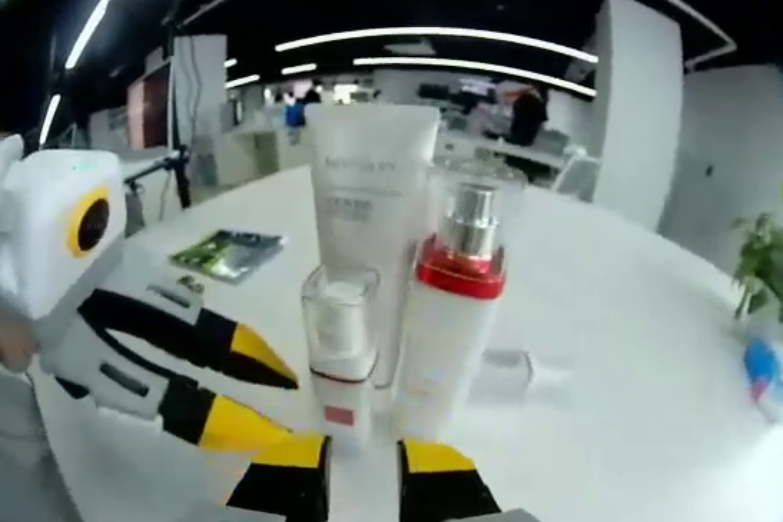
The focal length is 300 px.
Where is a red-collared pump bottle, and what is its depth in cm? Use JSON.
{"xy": [473, 198], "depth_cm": 10.6}
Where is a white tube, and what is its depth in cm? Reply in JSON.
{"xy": [371, 148], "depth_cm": 11.3}
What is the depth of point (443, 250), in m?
0.120
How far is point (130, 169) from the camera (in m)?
0.499
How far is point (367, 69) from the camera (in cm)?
332.7
